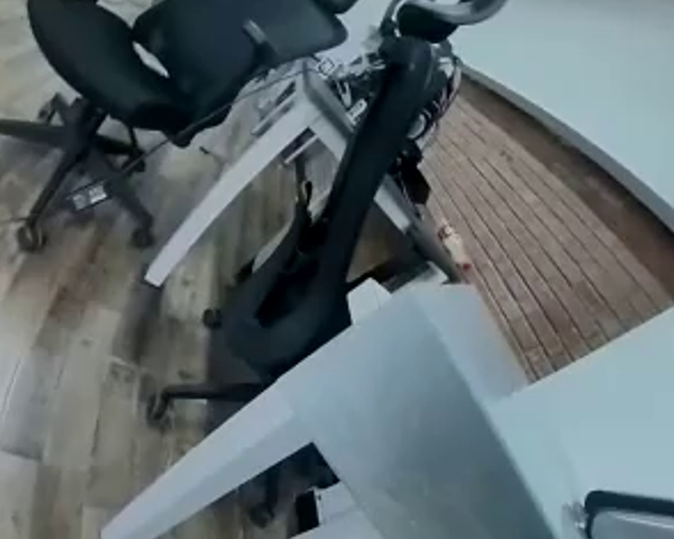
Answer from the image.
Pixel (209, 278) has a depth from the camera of 54.7 inches.
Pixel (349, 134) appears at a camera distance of 36.8 inches.
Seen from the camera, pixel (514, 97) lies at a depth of 63.6 inches.
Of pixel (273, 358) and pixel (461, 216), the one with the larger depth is pixel (461, 216).
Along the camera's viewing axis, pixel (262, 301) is 29.2 inches out.
